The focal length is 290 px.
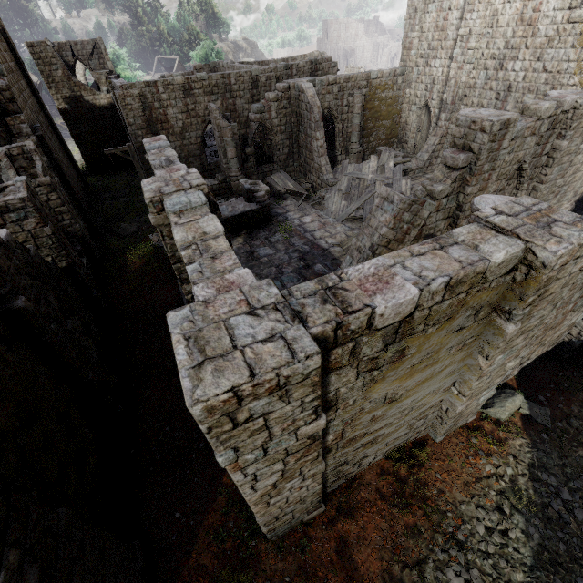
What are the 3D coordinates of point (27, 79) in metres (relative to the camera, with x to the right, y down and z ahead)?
(-18.43, -14.80, 20.38)

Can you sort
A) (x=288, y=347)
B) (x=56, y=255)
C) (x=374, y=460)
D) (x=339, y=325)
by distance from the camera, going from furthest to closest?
(x=56, y=255) → (x=374, y=460) → (x=339, y=325) → (x=288, y=347)

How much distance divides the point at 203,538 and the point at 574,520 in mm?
8064

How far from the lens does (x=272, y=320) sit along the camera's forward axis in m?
3.14

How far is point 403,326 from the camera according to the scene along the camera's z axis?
12.5ft

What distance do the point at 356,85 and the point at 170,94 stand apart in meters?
13.0

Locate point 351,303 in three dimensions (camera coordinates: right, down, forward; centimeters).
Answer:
(68, 14, 333)

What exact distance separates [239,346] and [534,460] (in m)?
8.51

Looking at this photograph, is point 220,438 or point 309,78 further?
point 309,78

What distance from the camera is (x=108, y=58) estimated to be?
28.1 m

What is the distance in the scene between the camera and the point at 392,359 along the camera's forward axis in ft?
13.9

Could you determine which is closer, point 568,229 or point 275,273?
point 568,229

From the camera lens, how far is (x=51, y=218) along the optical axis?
34.0 feet

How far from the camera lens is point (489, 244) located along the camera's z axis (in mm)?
3939

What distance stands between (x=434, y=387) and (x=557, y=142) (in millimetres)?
11938

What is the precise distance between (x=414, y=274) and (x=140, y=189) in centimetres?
2723

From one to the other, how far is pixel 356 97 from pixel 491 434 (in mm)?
22218

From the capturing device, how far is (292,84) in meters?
18.9

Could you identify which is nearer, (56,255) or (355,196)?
(56,255)

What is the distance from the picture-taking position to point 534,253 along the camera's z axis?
3.98 metres

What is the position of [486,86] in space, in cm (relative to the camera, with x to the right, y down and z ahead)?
(1196, -1252, 1784)

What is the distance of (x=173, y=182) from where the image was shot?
21.2ft

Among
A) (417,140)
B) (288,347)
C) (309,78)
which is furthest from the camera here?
(417,140)
